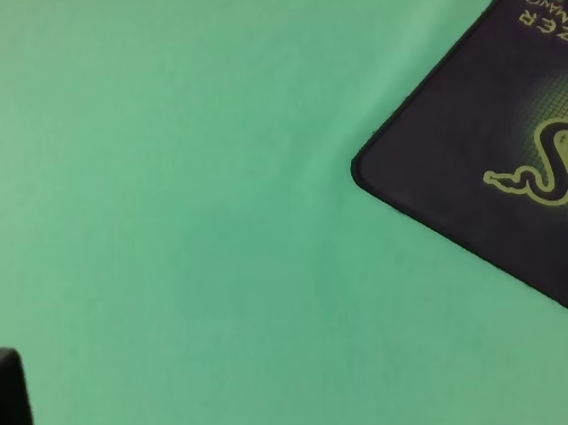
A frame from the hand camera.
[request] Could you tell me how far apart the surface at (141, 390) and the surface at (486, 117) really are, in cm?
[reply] The distance is about 27.2 cm.
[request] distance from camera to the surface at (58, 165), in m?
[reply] The surface at (58, 165) sits about 0.439 m away.
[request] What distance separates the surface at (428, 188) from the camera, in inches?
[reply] Close to 16.5 in.
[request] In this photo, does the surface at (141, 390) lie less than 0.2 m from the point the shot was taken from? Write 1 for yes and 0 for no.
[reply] 0
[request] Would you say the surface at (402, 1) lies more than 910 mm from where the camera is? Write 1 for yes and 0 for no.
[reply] 0
